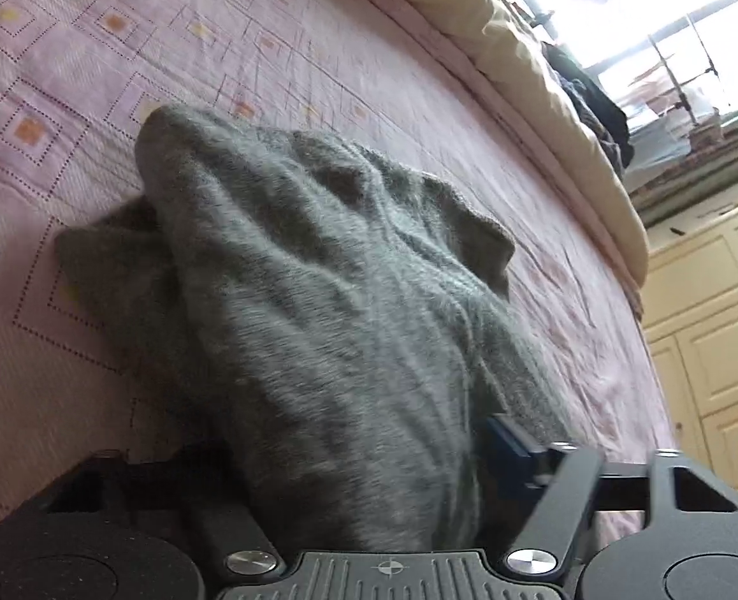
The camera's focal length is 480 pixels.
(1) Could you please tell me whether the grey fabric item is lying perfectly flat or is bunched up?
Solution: The grey fabric item is bunched up, with visible folds and creases.
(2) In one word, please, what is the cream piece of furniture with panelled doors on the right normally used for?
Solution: Storage
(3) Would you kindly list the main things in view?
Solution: In view are a grey fabric item, a pink patterned sheet, cream bedding, a cream cabinet, a bright window and part of a dark gripper.
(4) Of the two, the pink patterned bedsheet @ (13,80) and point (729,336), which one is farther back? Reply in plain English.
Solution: Point (729,336).
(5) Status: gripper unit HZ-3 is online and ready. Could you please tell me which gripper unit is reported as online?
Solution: The gripper unit reported as online is HZ-3.
